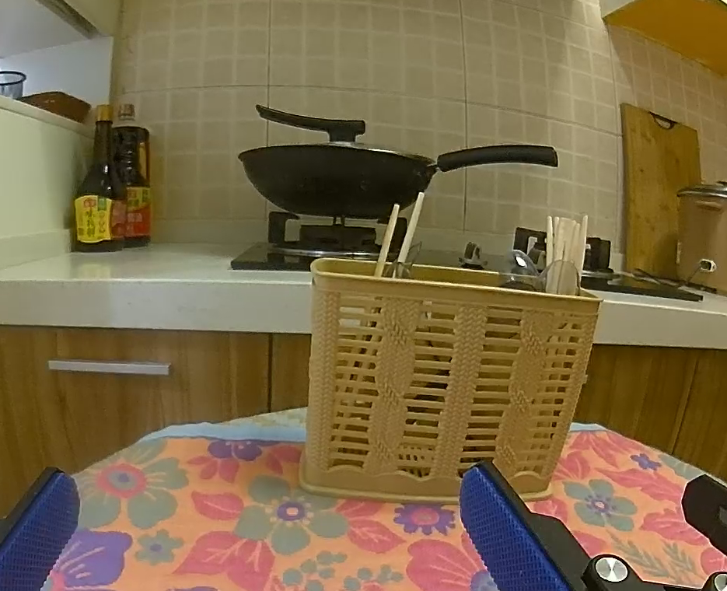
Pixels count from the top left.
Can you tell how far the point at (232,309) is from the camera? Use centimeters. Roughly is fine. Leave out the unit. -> 46
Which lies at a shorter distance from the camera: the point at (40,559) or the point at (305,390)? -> point at (40,559)
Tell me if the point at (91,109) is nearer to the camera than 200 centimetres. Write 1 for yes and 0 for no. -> 1
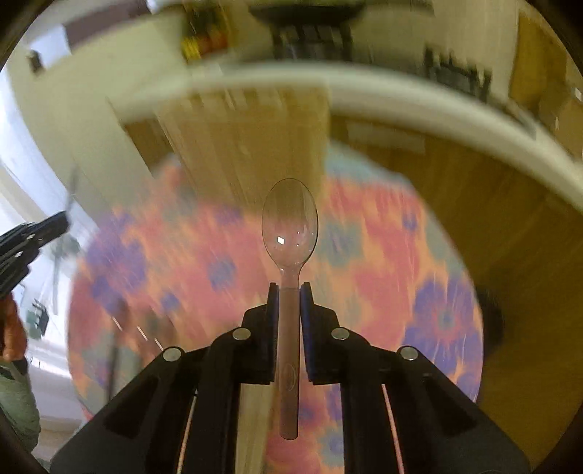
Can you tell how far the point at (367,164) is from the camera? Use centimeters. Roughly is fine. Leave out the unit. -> 31
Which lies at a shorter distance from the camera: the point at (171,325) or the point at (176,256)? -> point at (171,325)
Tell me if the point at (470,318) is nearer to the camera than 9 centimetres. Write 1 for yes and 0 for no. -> 0
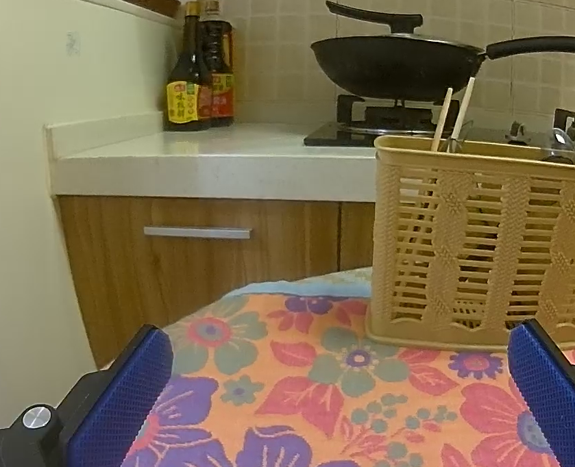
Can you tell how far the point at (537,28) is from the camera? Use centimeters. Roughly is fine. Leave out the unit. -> 86
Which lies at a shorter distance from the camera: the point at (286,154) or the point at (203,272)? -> point at (286,154)
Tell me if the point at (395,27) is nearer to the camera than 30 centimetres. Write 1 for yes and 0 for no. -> 0
